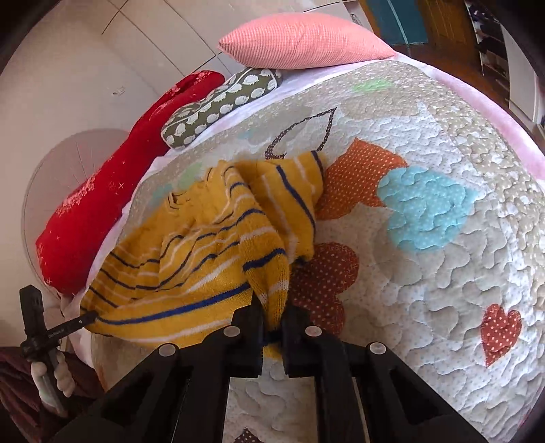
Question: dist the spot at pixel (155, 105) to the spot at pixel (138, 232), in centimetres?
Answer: approximately 114 centimetres

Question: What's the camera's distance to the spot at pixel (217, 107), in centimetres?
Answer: approximately 51 centimetres

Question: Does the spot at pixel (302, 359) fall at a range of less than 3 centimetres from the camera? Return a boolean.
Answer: false

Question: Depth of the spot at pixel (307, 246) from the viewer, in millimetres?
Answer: approximately 163 millimetres

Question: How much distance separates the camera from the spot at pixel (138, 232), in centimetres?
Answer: approximately 37 centimetres

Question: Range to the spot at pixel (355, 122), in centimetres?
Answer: approximately 23 centimetres

